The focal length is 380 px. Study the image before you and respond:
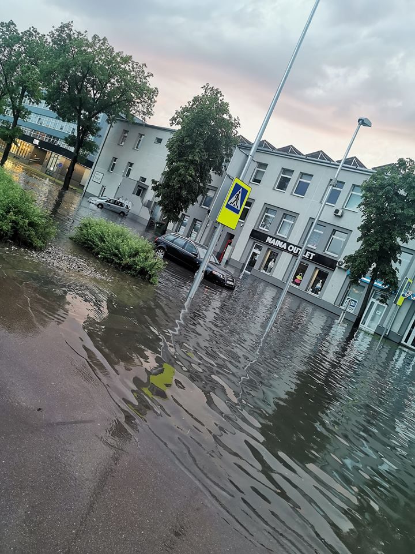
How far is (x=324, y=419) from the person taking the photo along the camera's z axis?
6539 mm

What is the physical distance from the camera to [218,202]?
854cm

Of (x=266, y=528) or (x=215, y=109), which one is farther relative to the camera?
(x=215, y=109)

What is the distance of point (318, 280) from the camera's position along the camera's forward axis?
113ft

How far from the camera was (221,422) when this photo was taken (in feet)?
16.0

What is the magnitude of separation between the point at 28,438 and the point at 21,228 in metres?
6.67

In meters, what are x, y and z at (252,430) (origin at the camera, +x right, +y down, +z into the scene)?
(0.59, 2.01, 5.01)

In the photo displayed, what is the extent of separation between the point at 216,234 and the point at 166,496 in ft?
24.2

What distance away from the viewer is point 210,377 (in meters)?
6.14

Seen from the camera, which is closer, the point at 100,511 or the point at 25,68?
the point at 100,511

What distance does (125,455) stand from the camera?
3.46 metres

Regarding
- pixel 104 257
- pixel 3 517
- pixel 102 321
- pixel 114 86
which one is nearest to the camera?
pixel 3 517

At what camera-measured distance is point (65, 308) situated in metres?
6.41

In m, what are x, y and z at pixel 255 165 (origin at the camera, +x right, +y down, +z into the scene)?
(5.06, -11.81, 40.53)

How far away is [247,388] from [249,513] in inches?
120

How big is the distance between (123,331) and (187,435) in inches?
108

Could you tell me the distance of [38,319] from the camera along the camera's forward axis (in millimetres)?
5578

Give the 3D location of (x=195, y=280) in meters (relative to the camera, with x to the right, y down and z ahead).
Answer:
(-0.31, 0.08, 9.84)

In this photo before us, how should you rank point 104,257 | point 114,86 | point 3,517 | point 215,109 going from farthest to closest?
point 114,86
point 215,109
point 104,257
point 3,517

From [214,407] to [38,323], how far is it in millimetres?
2753

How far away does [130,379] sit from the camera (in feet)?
16.2

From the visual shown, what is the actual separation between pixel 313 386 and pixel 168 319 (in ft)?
11.3
